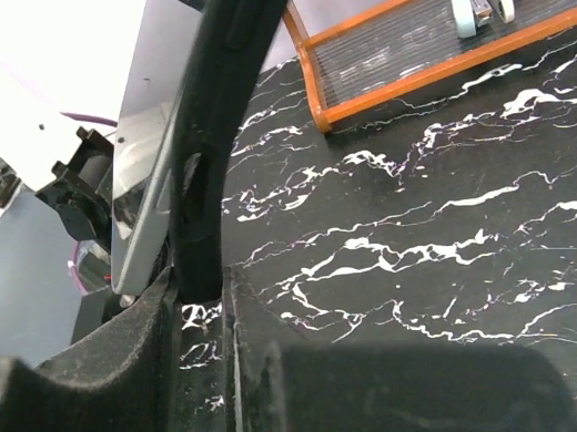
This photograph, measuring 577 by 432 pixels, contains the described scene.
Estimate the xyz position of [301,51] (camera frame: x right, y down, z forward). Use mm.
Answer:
(13, -189, 559)

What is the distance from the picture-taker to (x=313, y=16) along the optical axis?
64.4 cm

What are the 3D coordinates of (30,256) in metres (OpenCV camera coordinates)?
(-0.369, 0.058, 0.645)

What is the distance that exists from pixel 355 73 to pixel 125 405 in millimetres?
537

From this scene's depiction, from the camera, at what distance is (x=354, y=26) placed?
617 mm

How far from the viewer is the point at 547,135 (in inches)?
16.19

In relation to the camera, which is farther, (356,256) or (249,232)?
(249,232)

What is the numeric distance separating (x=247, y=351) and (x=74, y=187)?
15.45 inches

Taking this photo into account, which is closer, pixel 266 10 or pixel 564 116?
pixel 266 10

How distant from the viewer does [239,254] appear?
47.0 cm

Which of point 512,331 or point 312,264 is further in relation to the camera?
point 312,264

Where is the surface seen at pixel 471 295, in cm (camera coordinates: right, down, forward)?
(12.4, 5.5, 35.0)

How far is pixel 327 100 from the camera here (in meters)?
0.545

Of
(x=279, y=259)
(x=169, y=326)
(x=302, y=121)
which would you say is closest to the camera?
(x=169, y=326)

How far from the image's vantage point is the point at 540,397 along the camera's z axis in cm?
3.4

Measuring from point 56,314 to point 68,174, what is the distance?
8.06 inches

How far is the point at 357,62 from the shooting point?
569 millimetres

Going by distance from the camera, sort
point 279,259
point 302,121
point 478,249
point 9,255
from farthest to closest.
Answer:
1. point 9,255
2. point 302,121
3. point 279,259
4. point 478,249

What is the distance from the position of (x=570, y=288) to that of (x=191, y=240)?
0.990ft

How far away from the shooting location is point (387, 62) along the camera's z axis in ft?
1.791

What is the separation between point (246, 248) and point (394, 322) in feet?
0.550

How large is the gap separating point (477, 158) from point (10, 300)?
57.3 cm

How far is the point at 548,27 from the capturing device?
456 millimetres
